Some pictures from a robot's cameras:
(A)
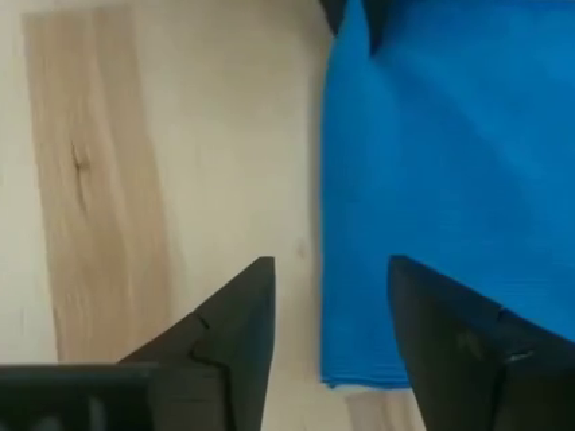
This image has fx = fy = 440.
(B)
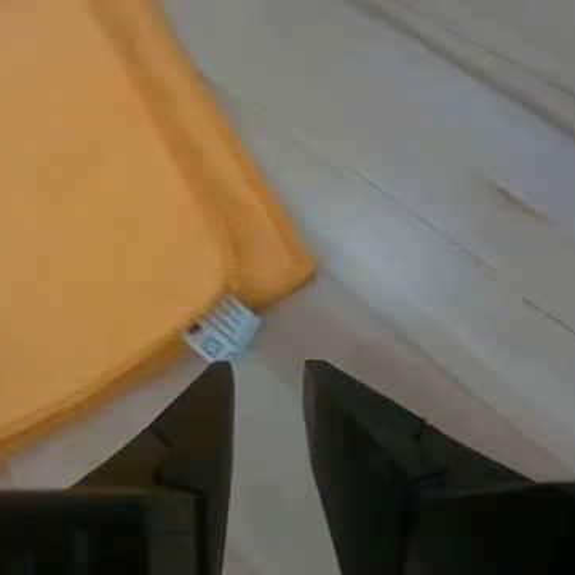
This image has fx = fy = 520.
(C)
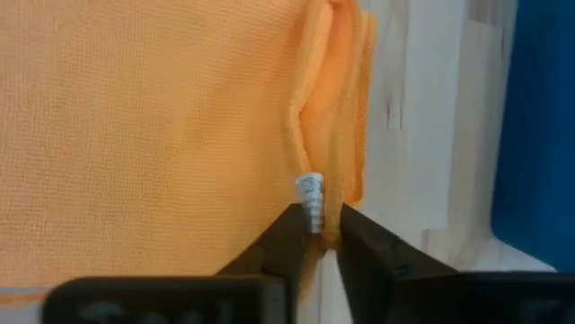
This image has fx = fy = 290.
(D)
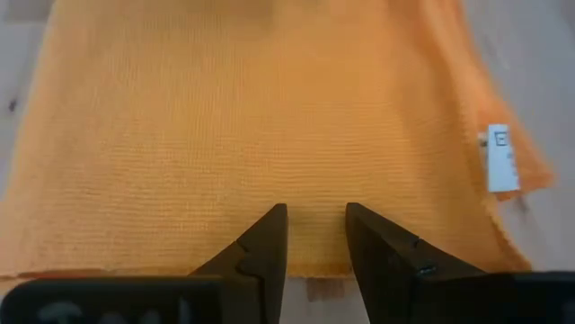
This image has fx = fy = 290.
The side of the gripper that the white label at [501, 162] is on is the right.
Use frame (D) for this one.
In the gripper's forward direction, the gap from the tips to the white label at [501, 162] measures 0.8 inches.
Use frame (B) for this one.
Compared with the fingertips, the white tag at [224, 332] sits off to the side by 0.4 inches to the left.
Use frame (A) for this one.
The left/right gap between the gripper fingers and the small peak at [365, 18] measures 0.7 inches to the right.
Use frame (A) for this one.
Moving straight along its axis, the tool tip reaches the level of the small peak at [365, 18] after 3.1 inches.
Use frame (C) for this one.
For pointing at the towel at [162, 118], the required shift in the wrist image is up.
